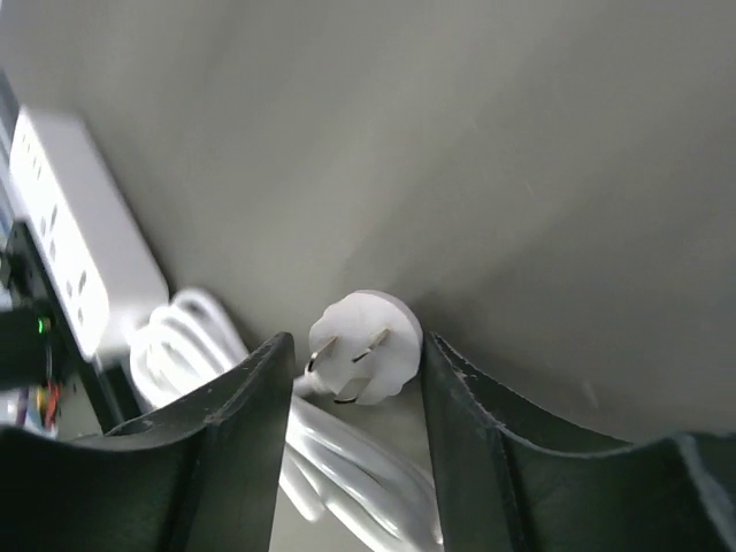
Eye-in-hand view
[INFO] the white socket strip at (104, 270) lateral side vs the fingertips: left
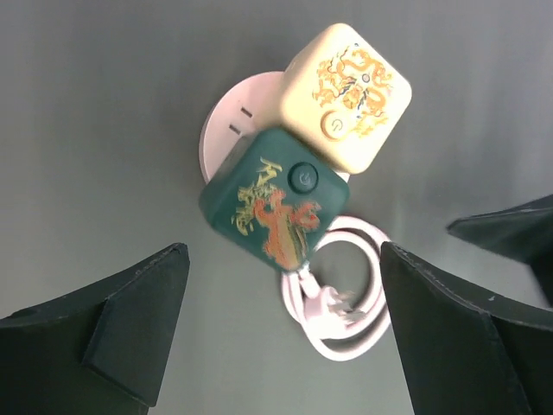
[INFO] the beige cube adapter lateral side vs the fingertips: right
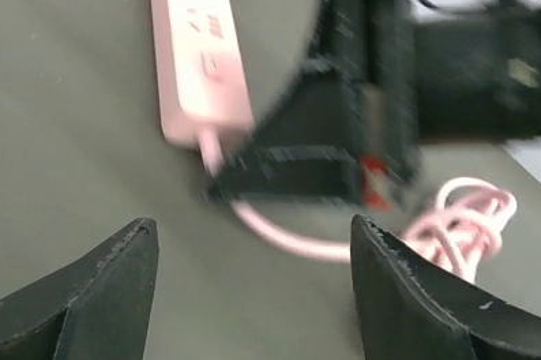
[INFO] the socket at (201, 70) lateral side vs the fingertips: left
